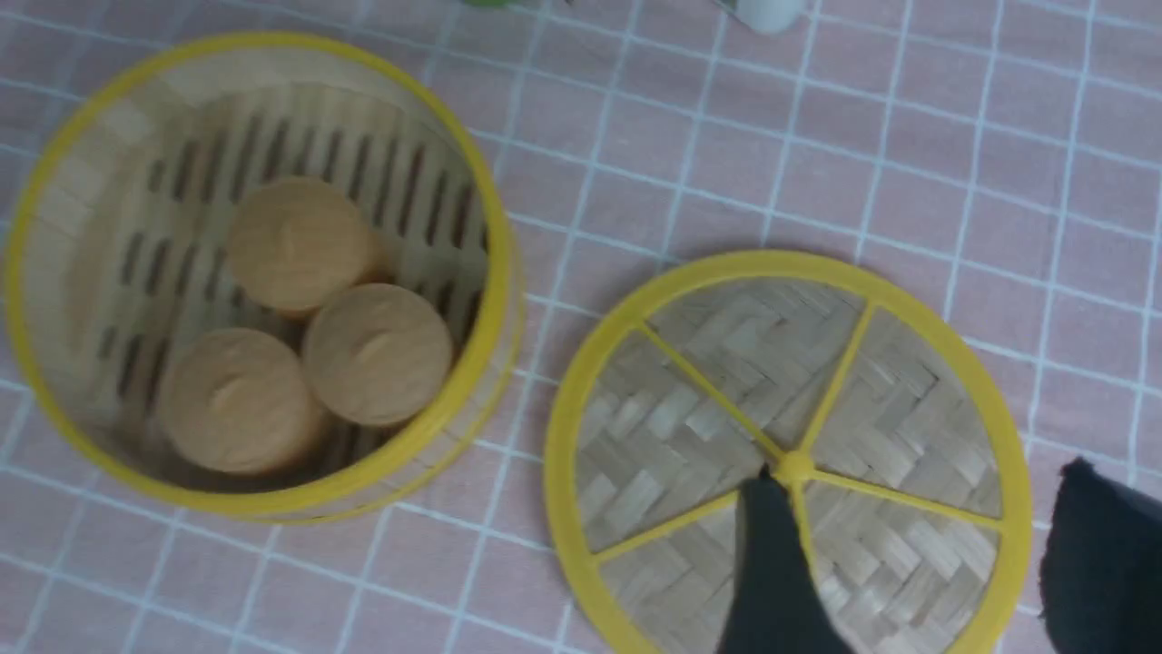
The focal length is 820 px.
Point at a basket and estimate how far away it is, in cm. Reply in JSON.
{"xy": [768, 360], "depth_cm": 38.1}
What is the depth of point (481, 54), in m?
0.461
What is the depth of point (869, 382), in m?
0.377
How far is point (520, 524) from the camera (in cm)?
39.8
